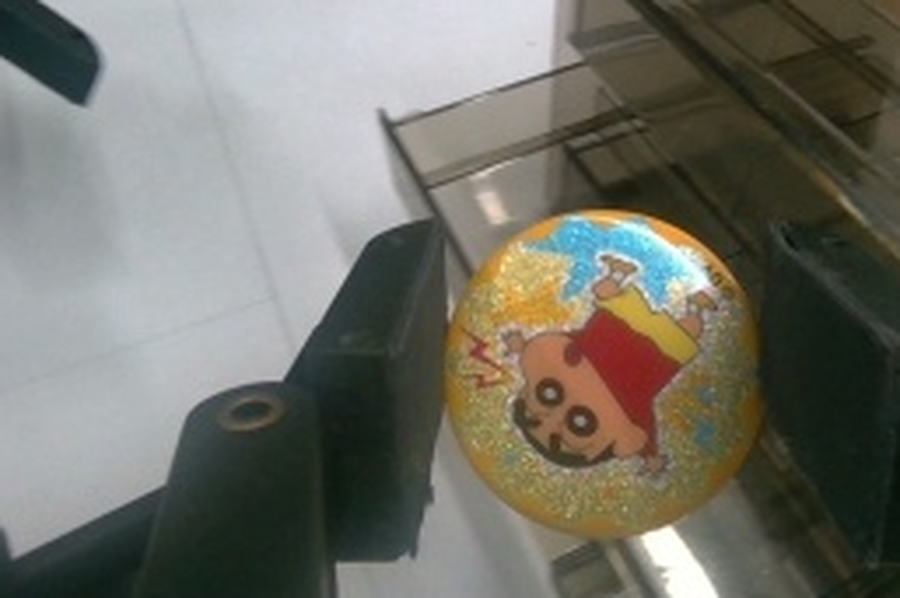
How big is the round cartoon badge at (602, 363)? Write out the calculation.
Physical size ≈ 3.7 cm
Endpoints: (602, 211), (602, 536)
Size in pixels = 536 − 211 = 325 px
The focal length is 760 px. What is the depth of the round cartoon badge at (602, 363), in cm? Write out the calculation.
Distance = focal length × physical size ÷ size in pixels = 760 × 3.7 ÷ 325 = 8.7 cm
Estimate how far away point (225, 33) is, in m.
0.33
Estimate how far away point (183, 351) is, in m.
0.23
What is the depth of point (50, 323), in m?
0.23
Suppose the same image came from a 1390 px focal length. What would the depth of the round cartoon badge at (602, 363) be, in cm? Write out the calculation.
Distance = focal length × physical size ÷ size in pixels = 1390 × 3.7 ÷ 325 = 15.8 cm
